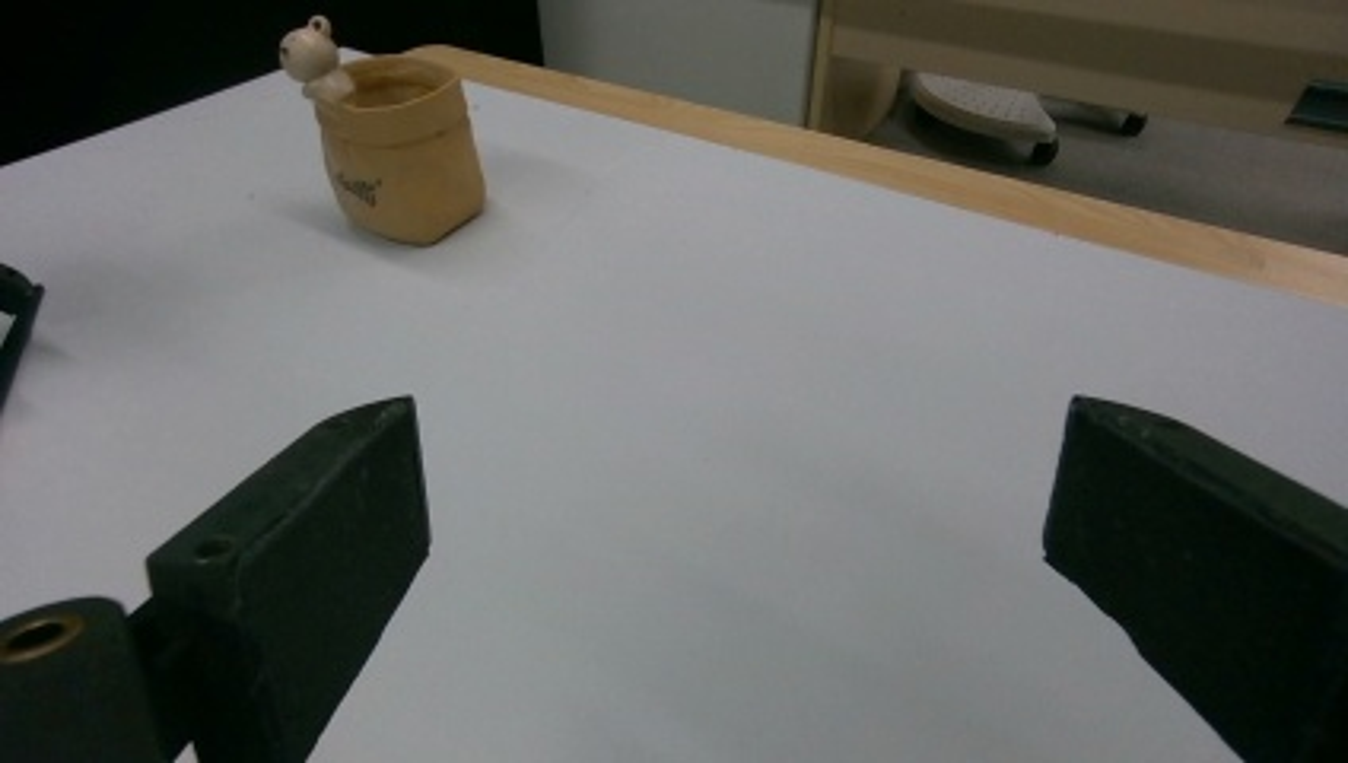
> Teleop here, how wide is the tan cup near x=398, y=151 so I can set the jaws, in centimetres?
Roughly 7.7 cm.
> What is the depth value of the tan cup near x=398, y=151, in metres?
Roughly 0.338 m from the viewpoint.
